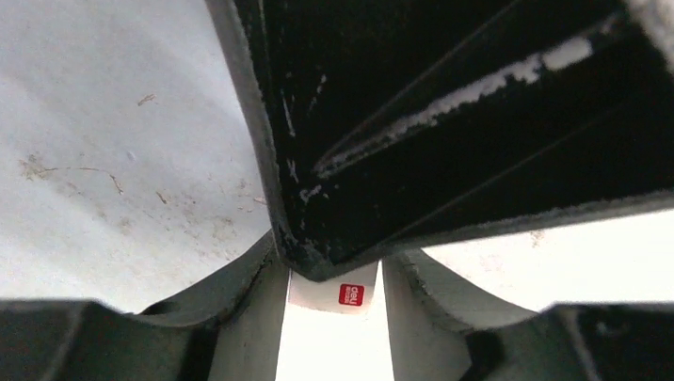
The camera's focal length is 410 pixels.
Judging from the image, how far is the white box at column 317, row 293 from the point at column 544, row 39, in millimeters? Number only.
118
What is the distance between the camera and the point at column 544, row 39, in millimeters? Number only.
40
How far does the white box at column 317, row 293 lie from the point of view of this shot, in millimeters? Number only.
143
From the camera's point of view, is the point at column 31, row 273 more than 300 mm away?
no
